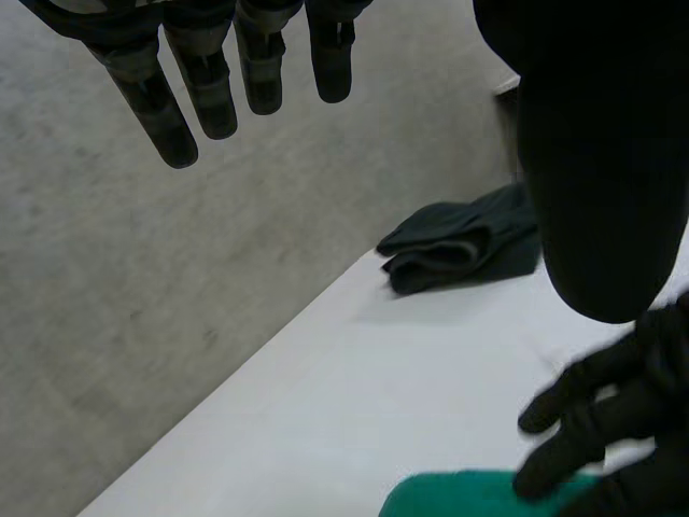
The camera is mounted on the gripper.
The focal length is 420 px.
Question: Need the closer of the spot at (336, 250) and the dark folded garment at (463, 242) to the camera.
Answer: the dark folded garment at (463, 242)

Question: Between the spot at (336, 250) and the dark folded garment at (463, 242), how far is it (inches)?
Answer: 16.4 in

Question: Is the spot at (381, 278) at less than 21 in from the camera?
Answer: no

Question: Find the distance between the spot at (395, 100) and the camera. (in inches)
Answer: 44.9 in

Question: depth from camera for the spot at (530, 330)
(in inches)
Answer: 16.4 in

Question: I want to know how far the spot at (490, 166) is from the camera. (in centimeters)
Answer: 148.2 cm

